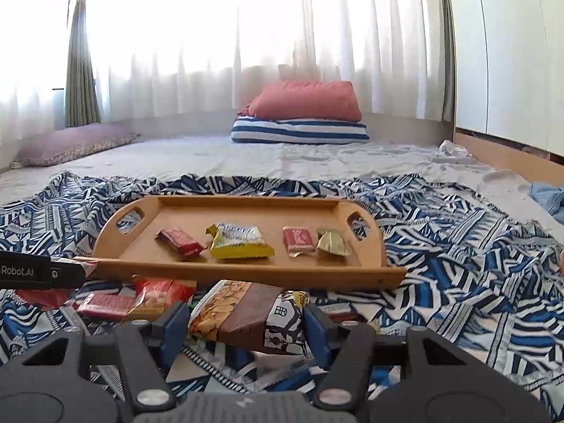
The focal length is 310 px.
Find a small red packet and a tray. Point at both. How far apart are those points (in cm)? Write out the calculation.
Small red packet: pixel (296, 240), depth ≈ 39.7 cm
Tray: pixel (249, 272), depth ≈ 31.6 cm
Offset across the image ≈ 6.8 cm
Depth offset = 39.7 - 31.6 = 8.1 cm
Straight-line distance = sqrt(offset across the image^2 + depth offset^2) = sqrt(6.8^2 + 8.1^2) = 10.6 cm
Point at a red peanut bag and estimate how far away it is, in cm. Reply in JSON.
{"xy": [162, 295], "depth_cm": 25.0}
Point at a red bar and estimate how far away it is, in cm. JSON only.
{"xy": [180, 242], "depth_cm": 37.5}
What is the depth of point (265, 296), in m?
0.150
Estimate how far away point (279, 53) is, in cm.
155.4
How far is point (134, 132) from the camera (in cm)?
172.4
